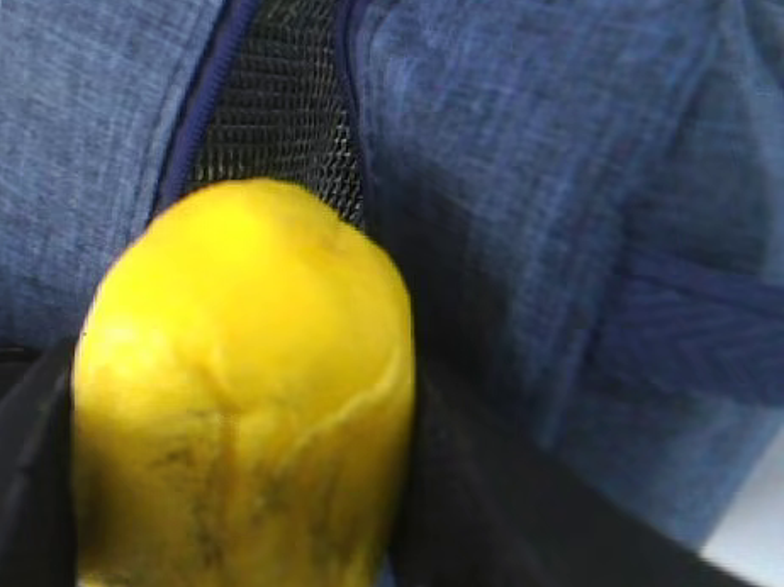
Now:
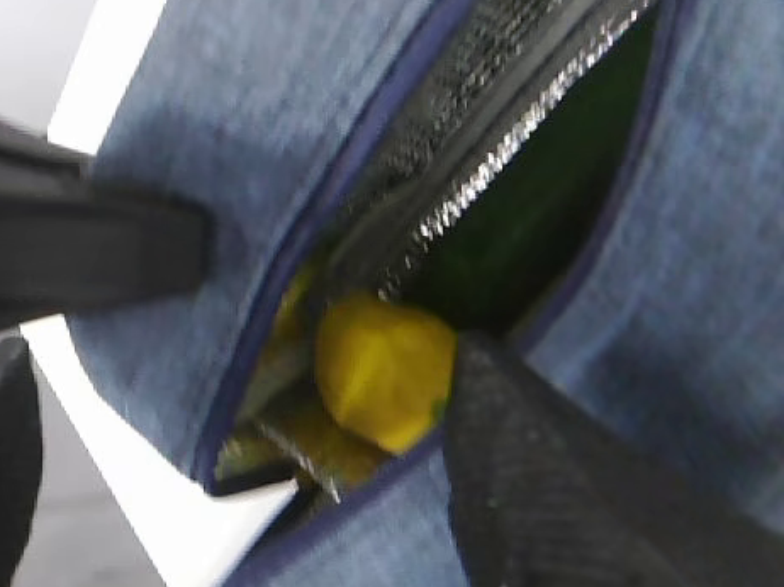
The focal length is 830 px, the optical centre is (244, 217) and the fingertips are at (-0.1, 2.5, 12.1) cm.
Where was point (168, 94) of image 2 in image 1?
out of view
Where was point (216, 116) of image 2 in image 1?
[28, 267]
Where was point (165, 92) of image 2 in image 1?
out of view
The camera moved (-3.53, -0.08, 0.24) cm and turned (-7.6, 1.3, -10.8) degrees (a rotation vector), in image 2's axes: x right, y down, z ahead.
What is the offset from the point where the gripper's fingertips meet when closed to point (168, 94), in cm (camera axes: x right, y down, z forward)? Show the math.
In image 1: out of view, so can't triangulate
Depth by eye ~ 14.5 cm
Right of the camera = (x - centre x) * depth / focal length = (168 - 244) * 14.5 / 830 = -1.3 cm
Down from the camera = (y - centre y) * depth / focal length = (94 - 217) * 14.5 / 830 = -2.1 cm
From the fingertips = (right, down, depth) - fingertips = (-1.3, -2.1, 14.5) - (-0.1, 2.5, 12.1) = (-1.2, -4.6, 2.4) cm
If I closed now, would that point be between the fingertips? no
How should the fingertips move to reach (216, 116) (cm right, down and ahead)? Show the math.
In image 1: (28, 267)
Lens distortion: small
With the camera's turn undone = (28, 267) rotated by (7.6, -1.3, 10.8) degrees = (12, 114)
Parallax in x = 12 - 216 = -204 px
Pixels from centre = 12 - 244 = -232 px
Depth = (focal length * move right - pixels from centre * move ahead) / parallax = (830 * (-3.53) - (-232) * 0.24) / (-204) = (-2929.9 - (-55.68)) / (-204) = -2874.22 / (-204) = 14.1 cm
Right of the camera = (x - centre x) * depth / focal length = (216 - 244) * 14.1 / 830 = -0.5 cm
Down from the camera = (y - centre y) * depth / focal length = (116 - 217) * 14.1 / 830 = -1.7 cm
From the fingertips = (right, down, depth) - fingertips = (-0.5, -1.7, 14.1) - (-0.1, 2.5, 12.1) = (-0.4, -4.2, 2.0) cm
If I closed now, would that point be between the fingertips? no
